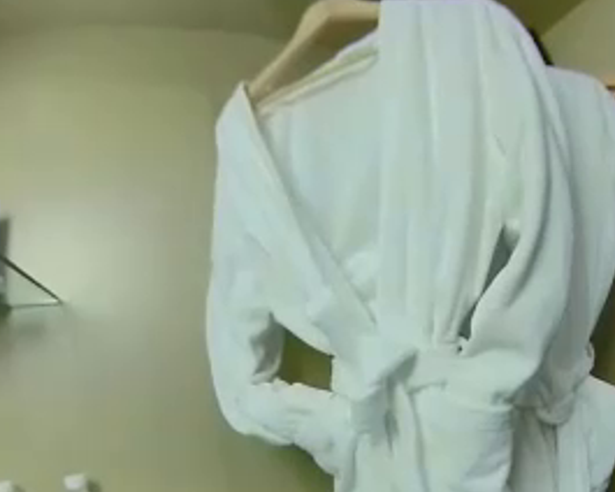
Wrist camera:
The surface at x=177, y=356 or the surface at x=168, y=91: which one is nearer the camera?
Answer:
Of the surface at x=177, y=356 and the surface at x=168, y=91, the camera is closer to the surface at x=177, y=356.
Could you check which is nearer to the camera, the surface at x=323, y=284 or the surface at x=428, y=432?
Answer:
Of the surface at x=323, y=284 and the surface at x=428, y=432, the lower depth value goes to the surface at x=428, y=432.
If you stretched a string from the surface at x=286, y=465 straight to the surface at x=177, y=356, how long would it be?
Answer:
The distance separating the surface at x=286, y=465 and the surface at x=177, y=356 is roughly 26.5 cm.
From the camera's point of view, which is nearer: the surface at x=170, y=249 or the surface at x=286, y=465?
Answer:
Comparing how far the surface at x=170, y=249 and the surface at x=286, y=465 are from the camera, the nearer is the surface at x=286, y=465.
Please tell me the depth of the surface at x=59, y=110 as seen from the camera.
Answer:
The surface at x=59, y=110 lies at roughly 64.8 cm from the camera.
